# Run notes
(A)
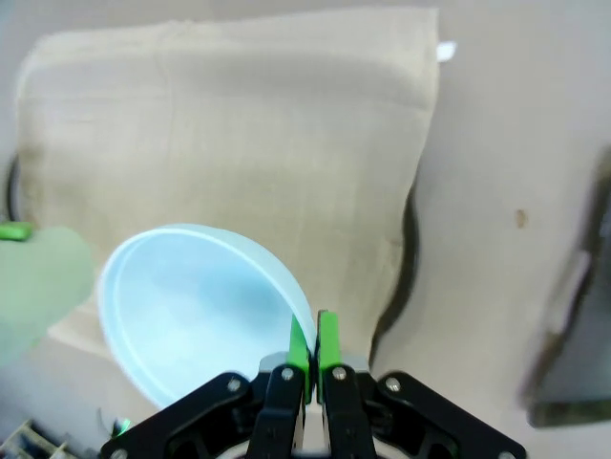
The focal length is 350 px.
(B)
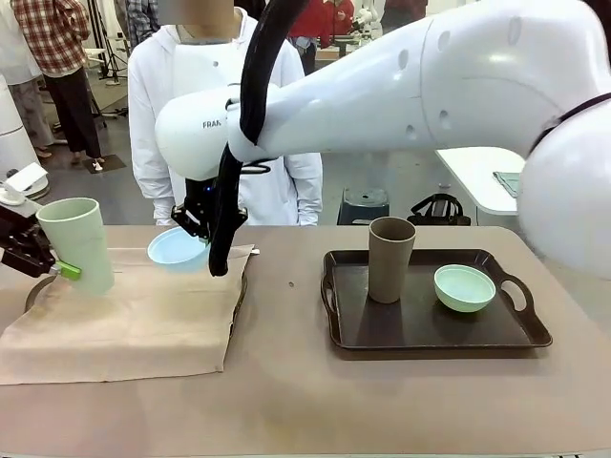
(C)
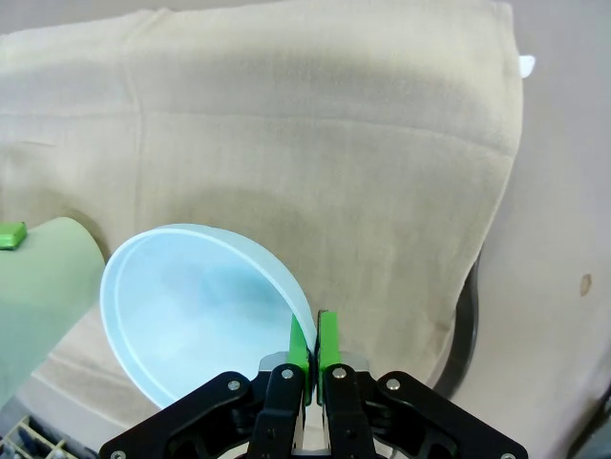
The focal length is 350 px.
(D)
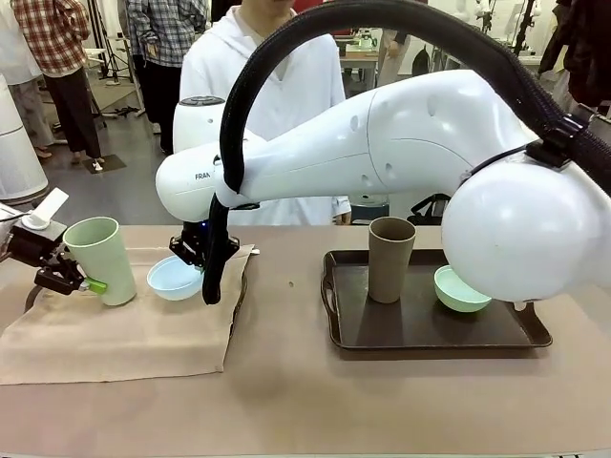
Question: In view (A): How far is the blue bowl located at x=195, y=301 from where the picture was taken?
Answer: 16.6 centimetres

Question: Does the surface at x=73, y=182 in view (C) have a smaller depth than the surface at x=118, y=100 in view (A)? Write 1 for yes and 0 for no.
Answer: 1

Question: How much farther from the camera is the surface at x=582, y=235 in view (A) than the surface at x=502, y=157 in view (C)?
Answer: 9.8 centimetres

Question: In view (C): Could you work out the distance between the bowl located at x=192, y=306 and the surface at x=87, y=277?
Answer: 8.8 centimetres

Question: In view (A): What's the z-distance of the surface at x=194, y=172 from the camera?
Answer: 27.0 centimetres

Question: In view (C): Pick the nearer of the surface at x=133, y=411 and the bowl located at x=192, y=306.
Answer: the bowl located at x=192, y=306

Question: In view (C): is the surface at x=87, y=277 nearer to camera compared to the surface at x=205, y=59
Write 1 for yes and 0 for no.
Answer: 0

